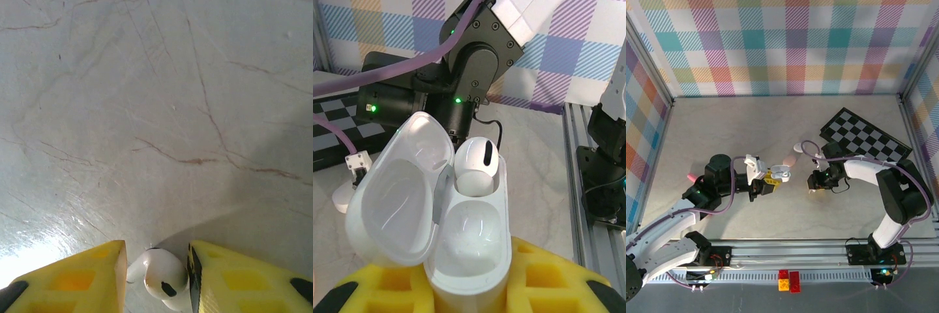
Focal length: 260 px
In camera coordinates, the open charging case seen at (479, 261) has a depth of 63 millimetres.
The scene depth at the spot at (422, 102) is 258 millimetres.
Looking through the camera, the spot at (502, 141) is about 541 millimetres away.
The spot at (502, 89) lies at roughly 732 millimetres from the camera.
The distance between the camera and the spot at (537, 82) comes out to 698 millimetres.
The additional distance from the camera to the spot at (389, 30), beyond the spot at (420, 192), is 634 millimetres.
